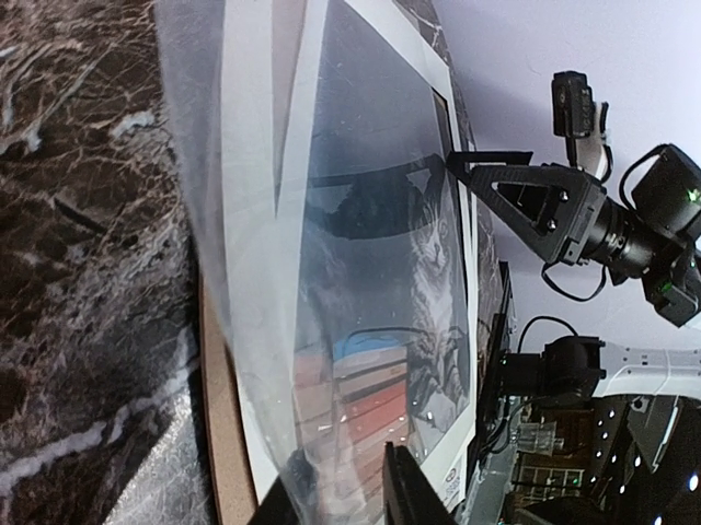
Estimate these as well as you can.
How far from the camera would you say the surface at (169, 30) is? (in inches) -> 3.8
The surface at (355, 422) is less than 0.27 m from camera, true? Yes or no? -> yes
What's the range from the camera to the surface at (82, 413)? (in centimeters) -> 7.5
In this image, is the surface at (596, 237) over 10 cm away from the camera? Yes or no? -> yes
